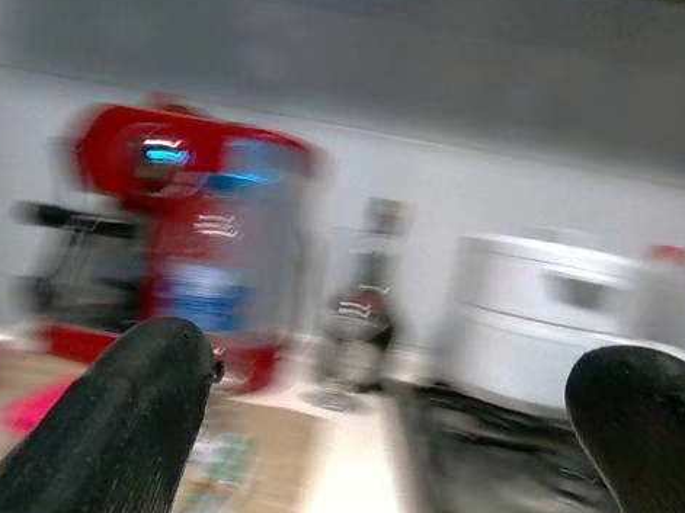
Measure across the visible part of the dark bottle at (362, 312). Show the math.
Real span ~ 22.9 cm
Opposite edges: (348, 386), (385, 199)
Span in the image = sqrt((385 - 348)**2 + (386 - 199)**2) = 191 px
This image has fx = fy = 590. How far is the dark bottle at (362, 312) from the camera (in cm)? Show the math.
Depth = focal length * real span / span in the image = 590 * 22.9 / 191 = 70.7 cm
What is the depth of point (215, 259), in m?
0.423
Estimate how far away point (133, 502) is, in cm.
6.8
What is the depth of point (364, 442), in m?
0.538
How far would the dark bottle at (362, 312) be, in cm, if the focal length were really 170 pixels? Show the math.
Depth = focal length * real span / span in the image = 170 * 22.9 / 191 = 20.4 cm
